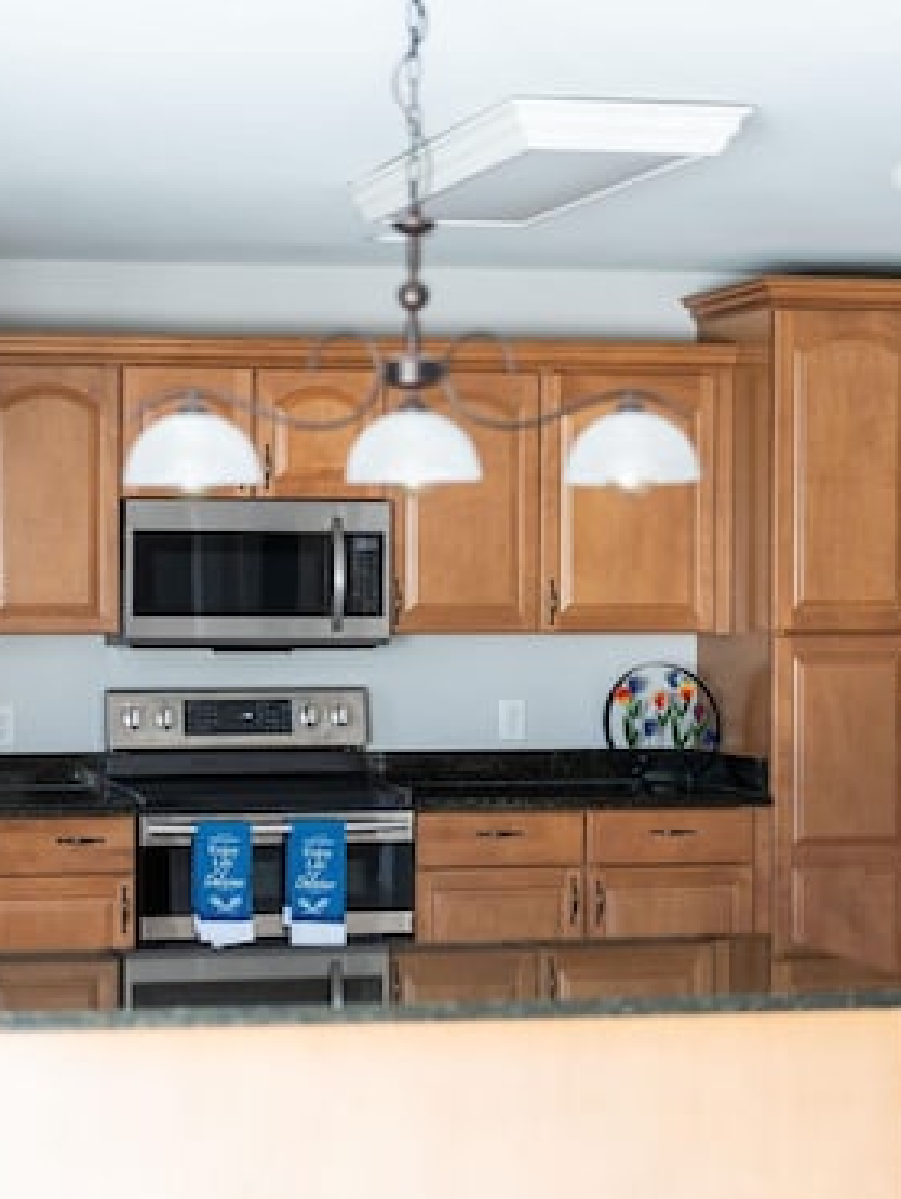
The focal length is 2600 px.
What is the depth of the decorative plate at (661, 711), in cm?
732.4
